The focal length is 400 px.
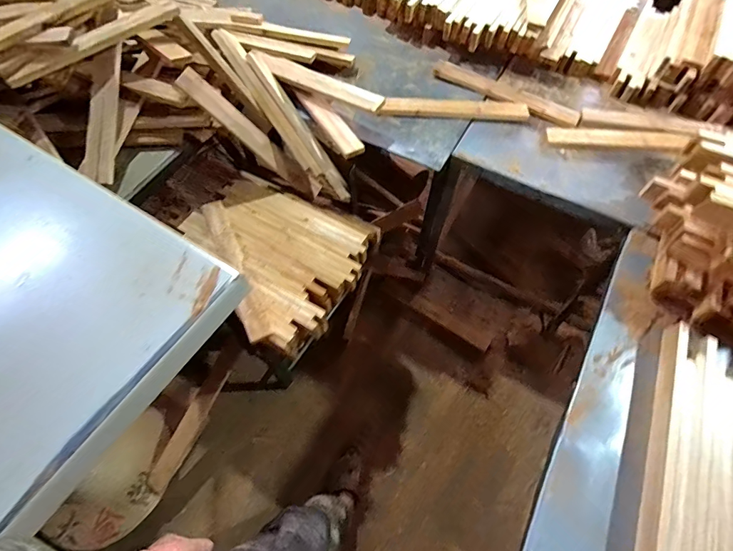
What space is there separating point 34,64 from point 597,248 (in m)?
1.987

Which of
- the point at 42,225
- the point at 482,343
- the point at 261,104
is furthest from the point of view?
the point at 482,343

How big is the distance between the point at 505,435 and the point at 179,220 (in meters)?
1.277

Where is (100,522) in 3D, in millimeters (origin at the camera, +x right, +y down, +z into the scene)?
(-802, 744, 1214)

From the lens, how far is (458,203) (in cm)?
167.7

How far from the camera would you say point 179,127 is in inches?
44.00

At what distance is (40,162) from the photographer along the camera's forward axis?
794mm

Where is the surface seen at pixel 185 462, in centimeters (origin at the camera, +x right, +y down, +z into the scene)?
(-59.4, 61.3, 132.0)

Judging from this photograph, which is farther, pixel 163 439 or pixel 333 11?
pixel 333 11

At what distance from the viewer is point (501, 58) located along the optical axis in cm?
131.1

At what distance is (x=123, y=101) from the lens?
41.19 inches

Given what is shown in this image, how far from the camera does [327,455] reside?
54.15 inches

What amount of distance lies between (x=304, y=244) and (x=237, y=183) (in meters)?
0.313

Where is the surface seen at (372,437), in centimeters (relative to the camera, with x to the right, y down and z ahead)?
(2.1, 56.0, 139.4)

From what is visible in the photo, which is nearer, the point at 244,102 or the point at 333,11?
the point at 244,102

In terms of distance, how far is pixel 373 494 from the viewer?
4.282 feet

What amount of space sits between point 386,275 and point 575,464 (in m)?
0.995

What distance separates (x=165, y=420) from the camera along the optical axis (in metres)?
1.280

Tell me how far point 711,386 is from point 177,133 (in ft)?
4.525

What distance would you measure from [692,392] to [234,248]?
1.083m

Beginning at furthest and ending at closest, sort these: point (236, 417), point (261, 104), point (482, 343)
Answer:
point (482, 343), point (236, 417), point (261, 104)

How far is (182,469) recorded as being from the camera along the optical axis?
131.1 cm

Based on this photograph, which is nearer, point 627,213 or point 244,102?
point 627,213
